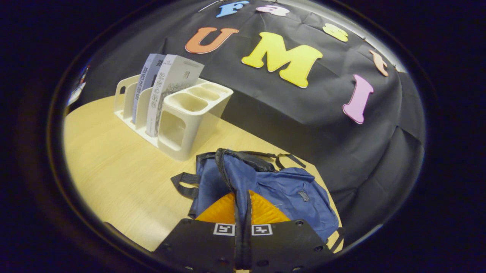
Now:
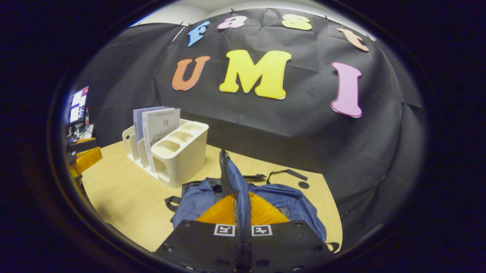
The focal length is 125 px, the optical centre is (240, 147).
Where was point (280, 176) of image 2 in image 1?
[284, 159]
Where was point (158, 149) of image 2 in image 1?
[175, 102]
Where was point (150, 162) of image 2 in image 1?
[149, 122]
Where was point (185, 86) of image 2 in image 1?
[201, 50]
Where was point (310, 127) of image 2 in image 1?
[319, 120]
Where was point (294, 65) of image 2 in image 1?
[322, 64]
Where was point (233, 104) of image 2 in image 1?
[254, 79]
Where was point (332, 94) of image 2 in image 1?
[345, 99]
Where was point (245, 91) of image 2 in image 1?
[269, 70]
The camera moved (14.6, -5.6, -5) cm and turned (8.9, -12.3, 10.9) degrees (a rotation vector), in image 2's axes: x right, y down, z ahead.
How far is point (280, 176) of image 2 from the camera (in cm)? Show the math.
Same point in image 1: (284, 159)
Lens distortion: too large to triangulate
Depth ~ 53.1 cm
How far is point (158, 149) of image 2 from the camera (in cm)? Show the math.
Same point in image 1: (175, 102)
Lens distortion: too large to triangulate
Depth ~ 32.6 cm
